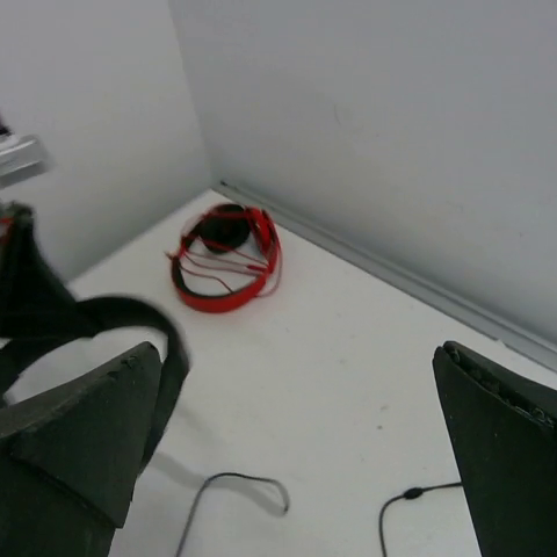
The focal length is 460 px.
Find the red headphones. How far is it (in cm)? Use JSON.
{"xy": [225, 225], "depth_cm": 76.5}
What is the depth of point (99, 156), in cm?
83.3
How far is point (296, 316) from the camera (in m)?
0.699
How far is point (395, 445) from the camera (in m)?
0.552
